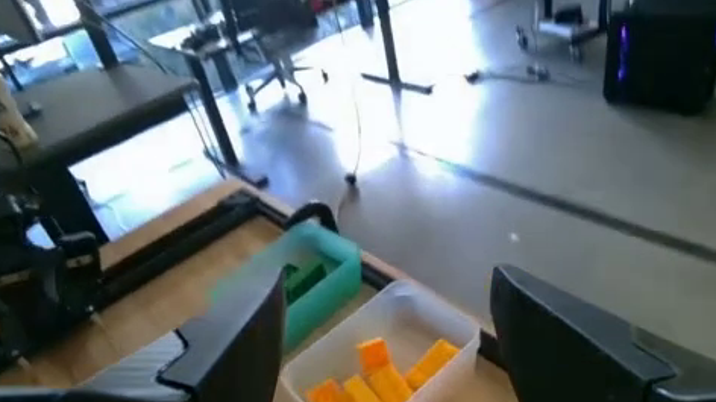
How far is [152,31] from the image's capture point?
3503 mm

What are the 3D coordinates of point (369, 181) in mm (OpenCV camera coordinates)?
(58, -102, 2564)

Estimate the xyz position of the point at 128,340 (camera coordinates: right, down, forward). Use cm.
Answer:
(-32.6, 19.8, 68.7)

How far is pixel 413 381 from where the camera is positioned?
52.6 cm

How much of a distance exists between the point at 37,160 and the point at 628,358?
1.126 meters

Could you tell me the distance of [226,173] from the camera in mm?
2767

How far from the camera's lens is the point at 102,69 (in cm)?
144.8

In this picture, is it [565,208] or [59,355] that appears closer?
[59,355]

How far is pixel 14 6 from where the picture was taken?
106.9 cm

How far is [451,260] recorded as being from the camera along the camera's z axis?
1963 millimetres

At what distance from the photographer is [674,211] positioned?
198.2cm

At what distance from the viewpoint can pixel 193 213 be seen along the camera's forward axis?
910mm

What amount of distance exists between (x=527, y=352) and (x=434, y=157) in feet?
8.553

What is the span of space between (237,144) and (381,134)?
0.971 meters

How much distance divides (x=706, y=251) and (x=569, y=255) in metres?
0.457

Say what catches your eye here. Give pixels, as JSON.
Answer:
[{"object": "clear bin", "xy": [375, 373]}]

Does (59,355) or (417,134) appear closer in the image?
(59,355)

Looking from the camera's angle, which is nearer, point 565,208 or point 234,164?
point 565,208
